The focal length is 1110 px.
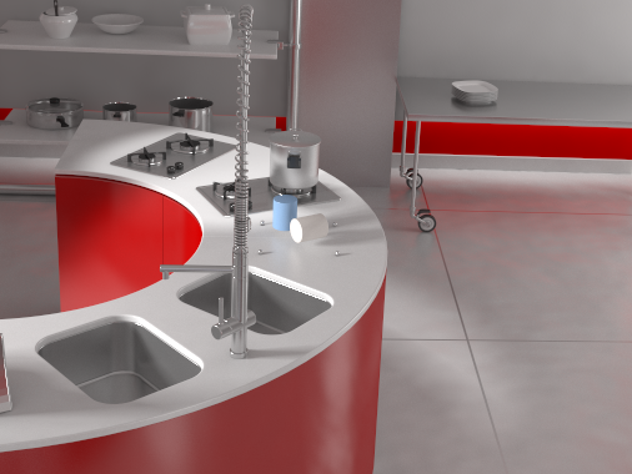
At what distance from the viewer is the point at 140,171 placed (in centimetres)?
422

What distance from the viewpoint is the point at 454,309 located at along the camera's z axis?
5.18m

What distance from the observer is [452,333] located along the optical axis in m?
4.97

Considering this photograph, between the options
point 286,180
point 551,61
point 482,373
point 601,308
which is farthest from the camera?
point 551,61

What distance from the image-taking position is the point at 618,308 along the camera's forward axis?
17.2 feet

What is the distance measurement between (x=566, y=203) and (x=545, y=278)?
107cm

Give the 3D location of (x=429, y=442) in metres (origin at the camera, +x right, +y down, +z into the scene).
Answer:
(0.43, 0.77, 4.19)

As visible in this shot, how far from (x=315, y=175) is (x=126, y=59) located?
2642 millimetres

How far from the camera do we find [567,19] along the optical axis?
246 inches

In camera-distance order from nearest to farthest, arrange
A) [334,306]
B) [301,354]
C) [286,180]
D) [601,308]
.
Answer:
[301,354] → [334,306] → [286,180] → [601,308]

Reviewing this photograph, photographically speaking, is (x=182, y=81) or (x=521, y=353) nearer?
(x=521, y=353)

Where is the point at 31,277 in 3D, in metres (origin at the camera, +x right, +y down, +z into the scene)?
(-1.33, 0.19, 5.36)

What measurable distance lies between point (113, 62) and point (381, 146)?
1.61 meters

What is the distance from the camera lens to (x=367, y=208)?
3961 millimetres

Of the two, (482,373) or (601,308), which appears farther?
(601,308)

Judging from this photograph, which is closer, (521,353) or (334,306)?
(334,306)

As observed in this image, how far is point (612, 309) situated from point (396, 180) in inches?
74.0

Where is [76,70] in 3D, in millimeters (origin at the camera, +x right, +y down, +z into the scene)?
(-1348, -946, 6332)

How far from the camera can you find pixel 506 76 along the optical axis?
252 inches

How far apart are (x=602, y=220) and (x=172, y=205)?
121 inches

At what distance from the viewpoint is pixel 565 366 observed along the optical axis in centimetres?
473

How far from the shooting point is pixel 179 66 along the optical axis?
20.8 ft

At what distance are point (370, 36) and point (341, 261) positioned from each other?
2924 millimetres
